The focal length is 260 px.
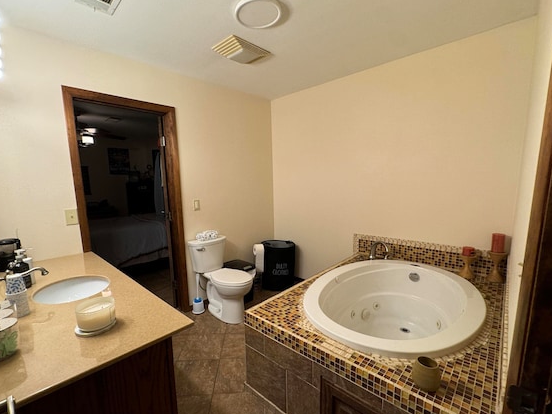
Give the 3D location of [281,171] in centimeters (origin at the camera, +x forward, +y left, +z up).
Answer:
(330, -5, 44)

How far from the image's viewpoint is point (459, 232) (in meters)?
2.22

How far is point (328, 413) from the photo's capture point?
122cm

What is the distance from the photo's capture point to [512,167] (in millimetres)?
1994

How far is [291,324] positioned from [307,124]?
2238 mm

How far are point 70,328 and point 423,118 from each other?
271 cm

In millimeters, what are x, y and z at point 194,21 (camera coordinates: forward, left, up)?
(1662, 519, 1159)

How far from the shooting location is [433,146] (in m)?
2.27

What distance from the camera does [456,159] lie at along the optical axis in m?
2.19

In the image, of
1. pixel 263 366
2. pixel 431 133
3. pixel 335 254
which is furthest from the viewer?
pixel 335 254

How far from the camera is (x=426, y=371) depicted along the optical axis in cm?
99

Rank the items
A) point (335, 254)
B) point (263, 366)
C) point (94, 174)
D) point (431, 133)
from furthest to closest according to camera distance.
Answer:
point (94, 174)
point (335, 254)
point (431, 133)
point (263, 366)

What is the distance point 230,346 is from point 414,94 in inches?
102

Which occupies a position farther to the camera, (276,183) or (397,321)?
(276,183)

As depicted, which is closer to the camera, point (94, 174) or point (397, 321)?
point (397, 321)

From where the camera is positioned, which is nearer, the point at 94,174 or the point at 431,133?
the point at 431,133

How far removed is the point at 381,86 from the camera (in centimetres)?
247

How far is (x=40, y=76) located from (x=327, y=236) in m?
2.78

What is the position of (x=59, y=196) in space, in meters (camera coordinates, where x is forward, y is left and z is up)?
(1.75, 1.54, 0.07)

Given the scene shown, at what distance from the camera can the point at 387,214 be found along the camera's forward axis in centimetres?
254

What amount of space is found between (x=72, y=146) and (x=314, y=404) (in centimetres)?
226

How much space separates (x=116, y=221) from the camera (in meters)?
3.94

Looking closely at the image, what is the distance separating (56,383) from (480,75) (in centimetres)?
290
